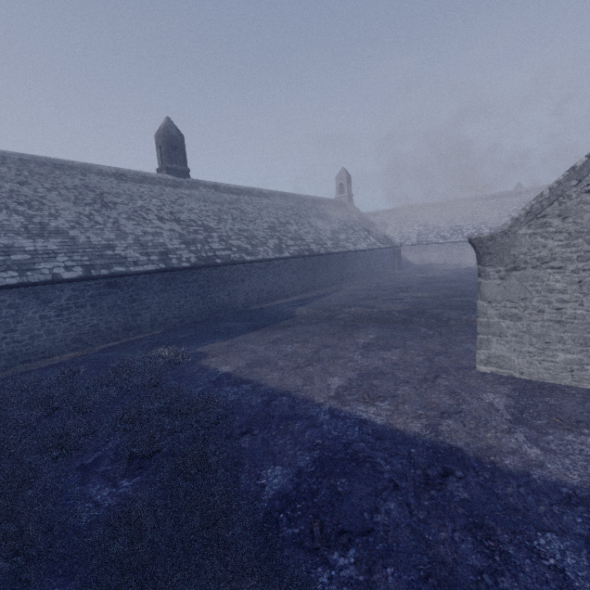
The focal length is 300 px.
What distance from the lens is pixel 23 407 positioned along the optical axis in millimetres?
6438

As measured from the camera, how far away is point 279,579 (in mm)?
2691

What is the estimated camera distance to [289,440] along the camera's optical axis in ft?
17.2

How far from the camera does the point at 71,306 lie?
37.6ft

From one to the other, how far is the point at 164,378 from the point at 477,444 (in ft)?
24.5

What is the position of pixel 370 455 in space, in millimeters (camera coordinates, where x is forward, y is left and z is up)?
(4700, -1195, -2545)

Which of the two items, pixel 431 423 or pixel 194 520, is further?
pixel 431 423

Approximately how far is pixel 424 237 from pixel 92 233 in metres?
40.5

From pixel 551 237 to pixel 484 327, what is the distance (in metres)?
2.34

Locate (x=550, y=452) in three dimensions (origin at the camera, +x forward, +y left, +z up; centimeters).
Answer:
(450, -386, -238)

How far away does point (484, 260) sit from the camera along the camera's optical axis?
690cm

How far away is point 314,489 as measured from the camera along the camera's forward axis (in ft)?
13.5

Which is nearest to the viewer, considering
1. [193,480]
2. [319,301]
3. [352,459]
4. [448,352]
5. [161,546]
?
[161,546]

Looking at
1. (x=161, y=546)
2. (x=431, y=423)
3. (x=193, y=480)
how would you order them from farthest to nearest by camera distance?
1. (x=431, y=423)
2. (x=193, y=480)
3. (x=161, y=546)

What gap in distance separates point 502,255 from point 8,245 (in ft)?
52.1

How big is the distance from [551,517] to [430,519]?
137 centimetres

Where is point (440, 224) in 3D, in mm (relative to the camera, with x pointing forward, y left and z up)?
(42598, -20794, 10041)

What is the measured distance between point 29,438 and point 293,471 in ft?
16.6

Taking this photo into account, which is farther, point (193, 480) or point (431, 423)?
point (431, 423)

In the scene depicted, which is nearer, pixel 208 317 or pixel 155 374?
pixel 155 374

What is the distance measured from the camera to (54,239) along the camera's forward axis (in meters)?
12.1

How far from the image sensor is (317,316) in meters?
14.5

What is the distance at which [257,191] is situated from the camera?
26738 mm
